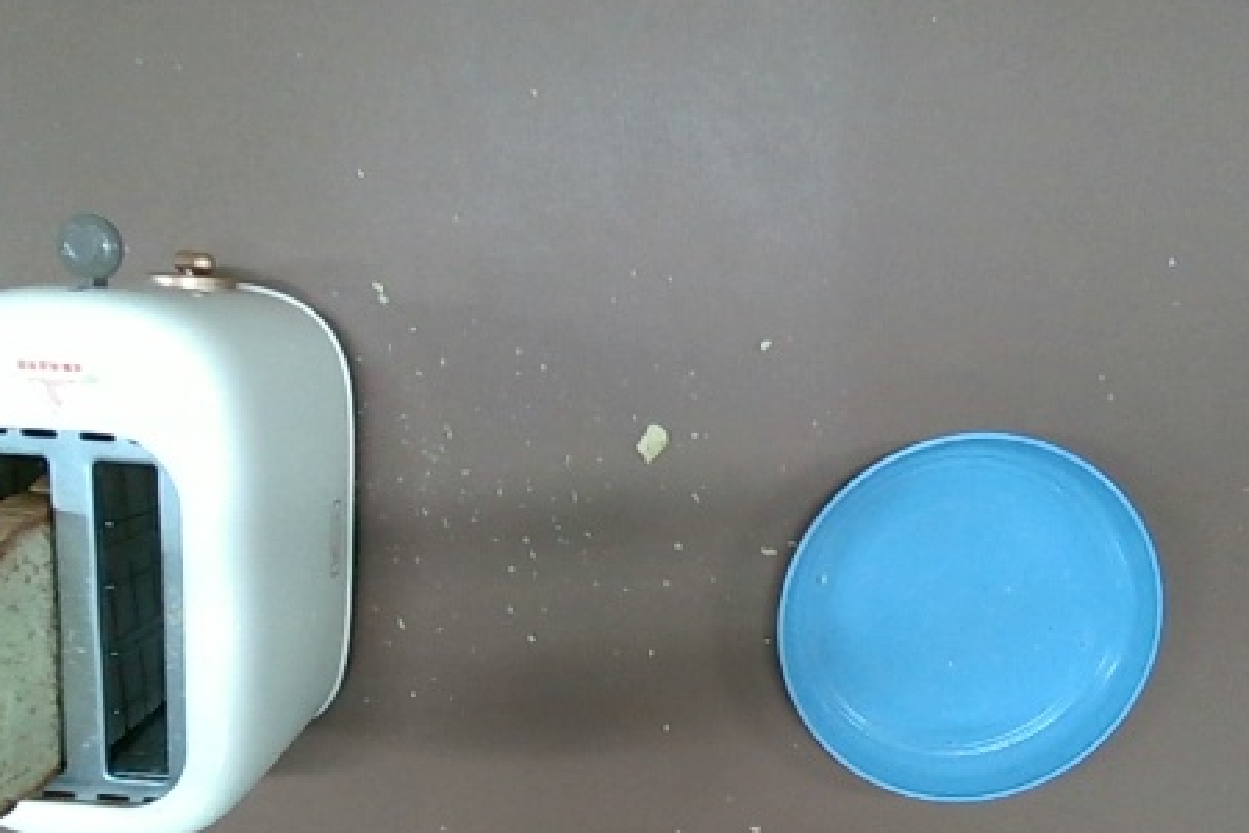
Width-wise, the blue plate at x=970, y=623 comes in at 19.8 centimeters.
Out of the blue plate at x=970, y=623 and the white toaster at x=179, y=404, the one further from the camera is the blue plate.
In the real scene, the white toaster at x=179, y=404 and the blue plate at x=970, y=623 are separated by 39.8 centimeters, point to point.
